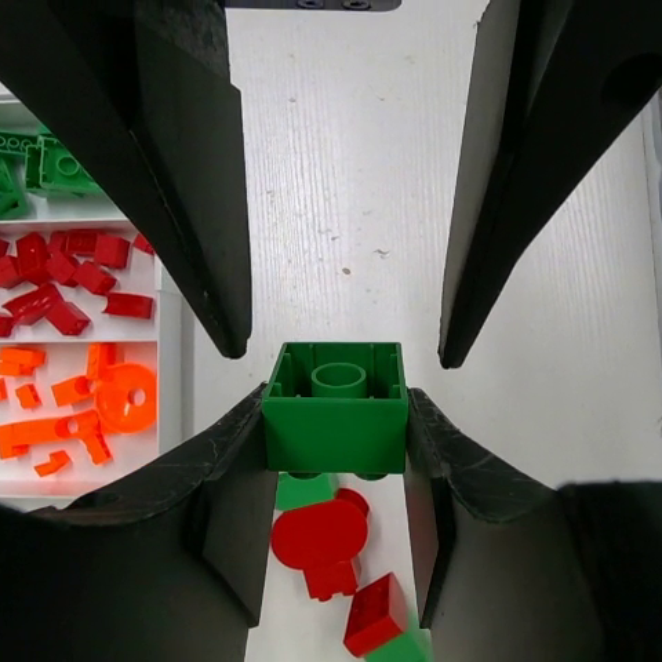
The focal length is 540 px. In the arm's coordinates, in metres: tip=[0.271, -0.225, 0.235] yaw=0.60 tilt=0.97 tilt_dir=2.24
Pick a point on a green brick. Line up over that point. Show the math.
Green brick: at (335, 396)
Where the gripper would land: (338, 397)
Offset right in the image: about 0.002 m
Offset up in the image: about 0.001 m
Image right, in the arm's axes = (cos(yaw), sin(yaw)) = (cos(0.60), sin(0.60)) = (0.825, 0.565)
Image up, in the arm's axes = (-sin(yaw), cos(yaw)) = (-0.565, 0.825)
Move = offset right * image right + offset up * image up = 0.002 * (0.825, 0.565) + 0.001 * (-0.565, 0.825) = (0.001, 0.002) m
New position = tip + move = (0.271, -0.225) + (0.001, 0.002) = (0.272, -0.223) m
Distance to move = sqrt(0.001^2 + 0.002^2) = 0.002 m
Lined up to begin with (within 0.02 m)? 0.002 < 0.02, so yes
